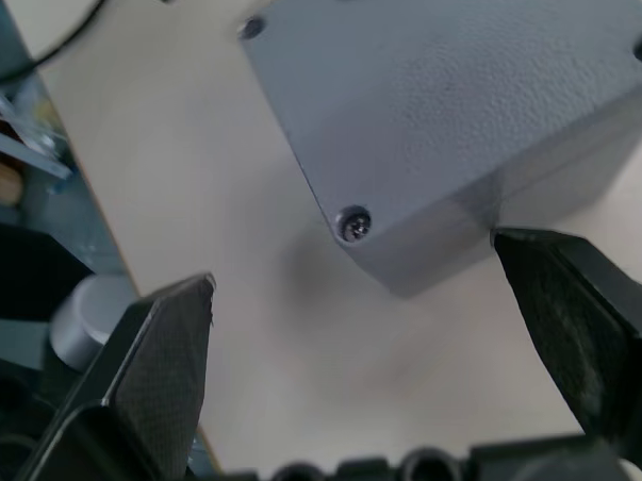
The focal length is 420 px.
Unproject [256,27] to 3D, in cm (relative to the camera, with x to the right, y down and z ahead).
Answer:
(-1.8, -6.0, 11.7)

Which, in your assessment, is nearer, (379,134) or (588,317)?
(588,317)

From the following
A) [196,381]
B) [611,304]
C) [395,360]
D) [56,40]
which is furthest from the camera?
[56,40]

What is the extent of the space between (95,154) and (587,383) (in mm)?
229

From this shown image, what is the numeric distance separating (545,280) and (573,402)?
22mm

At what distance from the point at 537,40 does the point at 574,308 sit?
0.05 metres

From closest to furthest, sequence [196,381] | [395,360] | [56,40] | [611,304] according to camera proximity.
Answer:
[611,304] → [196,381] → [395,360] → [56,40]

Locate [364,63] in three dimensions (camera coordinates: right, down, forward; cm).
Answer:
(1.0, -4.2, 9.9)

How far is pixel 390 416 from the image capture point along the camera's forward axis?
12.3 cm

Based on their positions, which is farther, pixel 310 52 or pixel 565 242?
pixel 310 52

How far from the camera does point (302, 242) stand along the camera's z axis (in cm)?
15.4

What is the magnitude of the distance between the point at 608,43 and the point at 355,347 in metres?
0.10

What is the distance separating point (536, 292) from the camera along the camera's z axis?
0.277ft

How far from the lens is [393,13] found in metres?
0.10

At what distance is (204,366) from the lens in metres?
0.09

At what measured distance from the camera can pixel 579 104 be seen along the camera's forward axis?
7.5cm

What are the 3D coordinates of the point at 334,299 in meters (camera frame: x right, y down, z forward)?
(0.005, 0.020, 0.142)

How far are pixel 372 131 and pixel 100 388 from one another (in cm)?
7.1

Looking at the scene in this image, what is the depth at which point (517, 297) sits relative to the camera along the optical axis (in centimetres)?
9.4

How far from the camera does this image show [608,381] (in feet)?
0.21

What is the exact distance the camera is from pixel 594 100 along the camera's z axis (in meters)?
0.07

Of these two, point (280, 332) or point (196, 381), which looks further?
point (280, 332)
